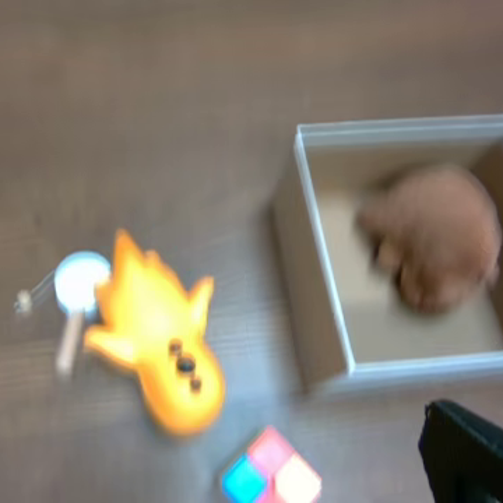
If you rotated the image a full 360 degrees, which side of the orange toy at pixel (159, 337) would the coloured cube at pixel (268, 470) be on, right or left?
right
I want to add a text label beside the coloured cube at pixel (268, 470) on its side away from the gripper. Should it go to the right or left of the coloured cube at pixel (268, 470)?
right
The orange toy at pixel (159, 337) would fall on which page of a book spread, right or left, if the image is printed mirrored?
right
